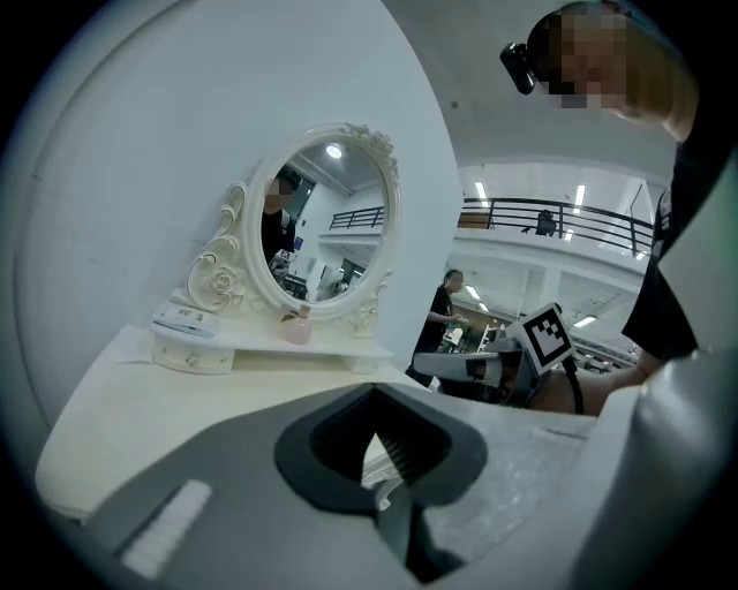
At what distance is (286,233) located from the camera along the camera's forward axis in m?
0.457

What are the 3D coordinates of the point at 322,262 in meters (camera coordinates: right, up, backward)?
(-0.160, 0.115, -0.565)

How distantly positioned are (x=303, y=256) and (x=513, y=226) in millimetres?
3789

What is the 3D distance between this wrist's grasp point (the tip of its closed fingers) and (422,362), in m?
0.103

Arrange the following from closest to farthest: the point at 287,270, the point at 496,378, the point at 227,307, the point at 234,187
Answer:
1. the point at 496,378
2. the point at 234,187
3. the point at 227,307
4. the point at 287,270

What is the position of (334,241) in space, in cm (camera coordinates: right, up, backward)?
(-12.0, 18.9, -57.5)

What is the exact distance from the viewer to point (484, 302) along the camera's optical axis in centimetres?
508.3

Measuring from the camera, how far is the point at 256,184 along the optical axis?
33.4 cm

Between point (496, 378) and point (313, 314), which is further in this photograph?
point (313, 314)

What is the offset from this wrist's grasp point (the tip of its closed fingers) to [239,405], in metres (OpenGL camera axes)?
(-0.256, -0.153, -0.142)

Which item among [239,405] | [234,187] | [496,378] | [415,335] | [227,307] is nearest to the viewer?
[496,378]

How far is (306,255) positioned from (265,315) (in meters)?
0.217

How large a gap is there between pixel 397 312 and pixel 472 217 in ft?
11.003

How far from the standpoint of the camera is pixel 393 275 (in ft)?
2.533

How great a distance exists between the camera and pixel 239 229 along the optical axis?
34.2cm

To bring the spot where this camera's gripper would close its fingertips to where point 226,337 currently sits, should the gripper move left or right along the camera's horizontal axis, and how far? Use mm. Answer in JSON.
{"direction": "left", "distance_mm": 309}

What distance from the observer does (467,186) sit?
4120 mm

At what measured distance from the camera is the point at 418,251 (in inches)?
33.99

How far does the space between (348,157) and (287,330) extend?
1.925 feet

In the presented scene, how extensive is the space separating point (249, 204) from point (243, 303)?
0.249 m

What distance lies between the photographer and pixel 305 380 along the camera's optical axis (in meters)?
0.435

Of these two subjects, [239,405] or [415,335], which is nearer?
[239,405]

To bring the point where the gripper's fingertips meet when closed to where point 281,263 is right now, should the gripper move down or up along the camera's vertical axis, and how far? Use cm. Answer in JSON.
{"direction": "up", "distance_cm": 15.0}

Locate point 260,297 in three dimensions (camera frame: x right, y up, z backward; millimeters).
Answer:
(-296, -4, -423)

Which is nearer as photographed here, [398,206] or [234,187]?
[234,187]

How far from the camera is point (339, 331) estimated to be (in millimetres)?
636

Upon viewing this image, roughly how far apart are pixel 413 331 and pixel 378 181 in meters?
0.849
